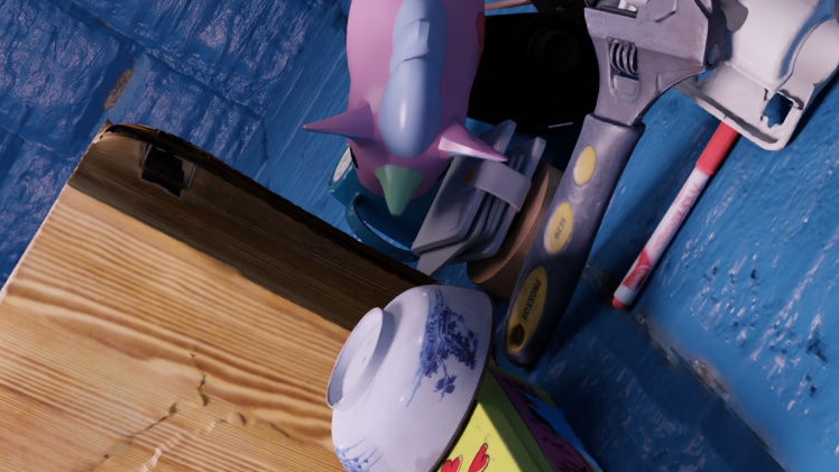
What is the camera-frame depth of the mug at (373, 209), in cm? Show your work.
Edges: (328, 182), (423, 222)
True size across the view ~ 8.4 cm
Size in pixels = sqrt((423 - 328)**2 + (222 - 182)**2) = 103 px
Focal length ~ 1030 px
Depth = focal length * true size / size in pixels = 1030 * 8.4 / 103 = 84.0 cm
